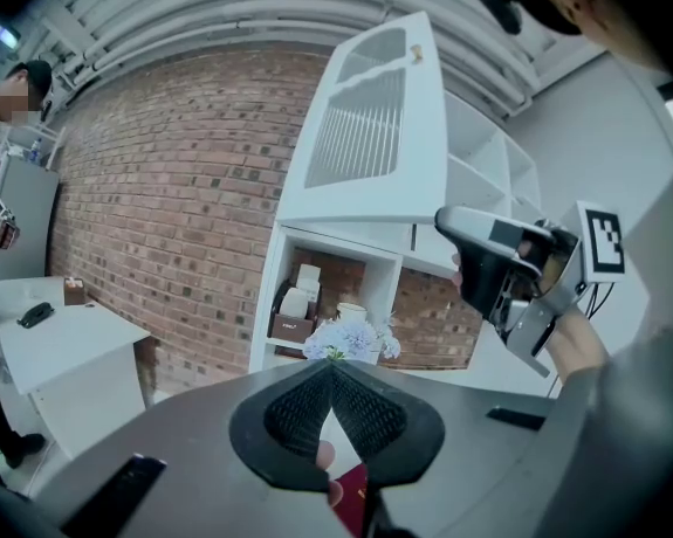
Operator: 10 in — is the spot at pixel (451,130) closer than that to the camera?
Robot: No
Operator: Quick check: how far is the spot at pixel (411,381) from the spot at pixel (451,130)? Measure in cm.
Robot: Around 92.4 cm.
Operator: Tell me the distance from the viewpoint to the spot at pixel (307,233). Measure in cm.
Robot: Depth: 36.0 cm.
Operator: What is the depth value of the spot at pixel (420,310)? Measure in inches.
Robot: I'd say 29.2 in.
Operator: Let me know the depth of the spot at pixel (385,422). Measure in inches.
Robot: Somewhere near 2.4 in.
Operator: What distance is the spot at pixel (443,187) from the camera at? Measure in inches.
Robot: Roughly 6.3 in from the viewpoint.
